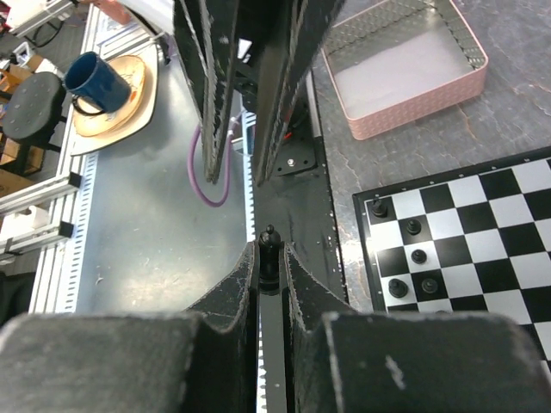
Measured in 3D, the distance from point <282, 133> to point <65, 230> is 64.3 centimeters.
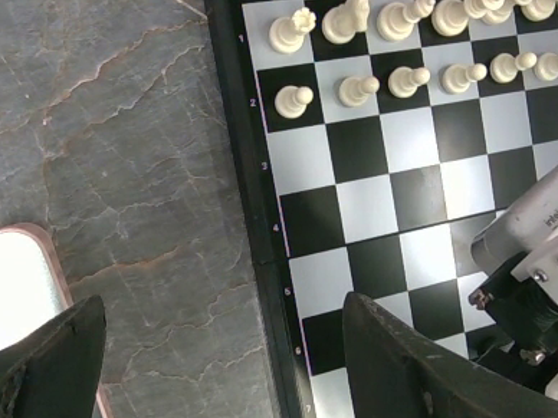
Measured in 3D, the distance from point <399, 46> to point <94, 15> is 15.8 centimeters.
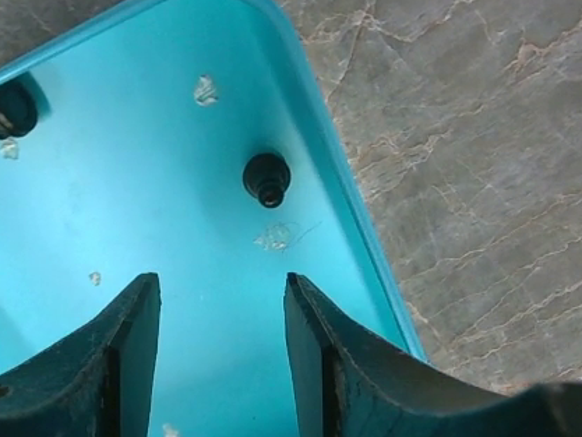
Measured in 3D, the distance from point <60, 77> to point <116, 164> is 3.2 centimeters.
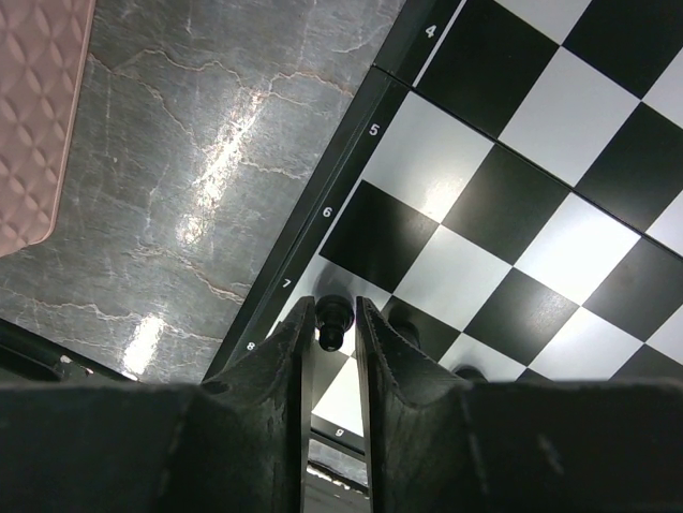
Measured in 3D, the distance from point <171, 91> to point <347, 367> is 12.3 centimeters.
